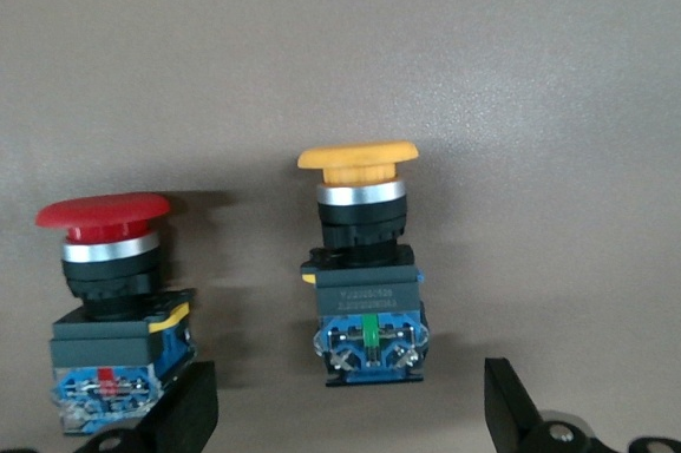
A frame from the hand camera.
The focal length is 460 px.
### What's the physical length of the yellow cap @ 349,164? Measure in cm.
3.3 centimetres.

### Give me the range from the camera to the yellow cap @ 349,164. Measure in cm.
14.0 centimetres.

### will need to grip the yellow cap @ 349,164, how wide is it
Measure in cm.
1.3 centimetres.

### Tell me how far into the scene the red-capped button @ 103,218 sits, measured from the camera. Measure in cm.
14.0 centimetres.

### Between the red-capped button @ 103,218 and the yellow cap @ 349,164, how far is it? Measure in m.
0.078 metres.

